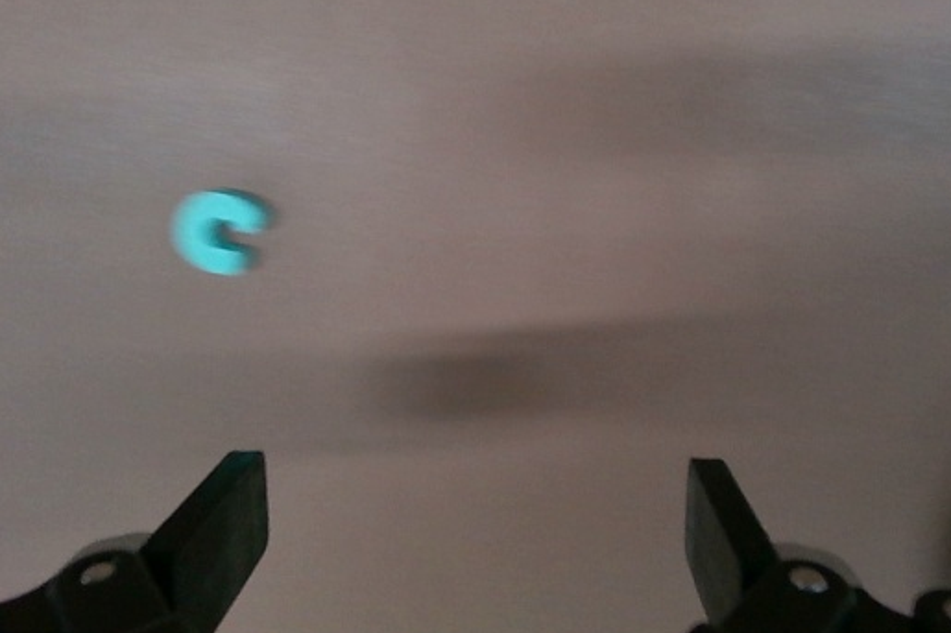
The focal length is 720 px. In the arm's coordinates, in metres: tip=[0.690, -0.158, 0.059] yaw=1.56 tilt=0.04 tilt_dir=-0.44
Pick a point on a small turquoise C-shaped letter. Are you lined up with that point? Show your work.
Small turquoise C-shaped letter: at (207, 214)
Where the gripper would land: (493, 394)
Offset right in the picture ≈ -0.086 m
Offset up in the picture ≈ 0.059 m
Picture right, in the arm's axes = (cos(yaw), sin(yaw)) = (cos(1.56), sin(1.56)) = (0.011, 1.000)
Picture up, in the arm's axes = (-sin(yaw), cos(yaw)) = (-1.000, 0.011)
Move = offset right × picture right + offset up × picture up = -0.086 × (0.011, 1.000) + 0.059 × (-1.000, 0.011) = (-0.060, -0.085) m
Goal = tip + move = (0.690, -0.158) + (-0.060, -0.085) = (0.630, -0.243) m
Length of the move = √((-0.060)² + (-0.085)²) = 0.104 m
Lined up (within 0.02 m)? 0.104 ≥ 0.02, so no
